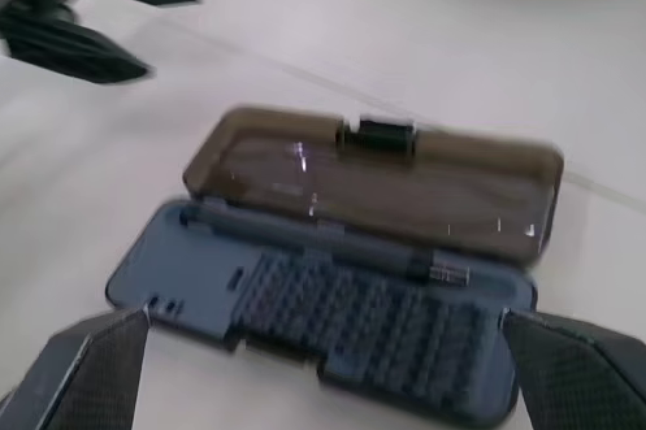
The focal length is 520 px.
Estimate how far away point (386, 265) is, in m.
0.252
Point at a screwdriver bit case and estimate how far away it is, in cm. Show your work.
Location: (367, 251)
Endpoints: (156, 214), (534, 291)
Apparent size = sqrt((534 - 156)^2 + (291 - 214)^2) = 386 px
Actual size ≈ 20.4 cm
Depth = focal length * actual size / apparent size = 520 * 20.4 / 386 = 27.5 cm
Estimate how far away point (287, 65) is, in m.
0.393
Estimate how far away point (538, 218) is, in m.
0.262
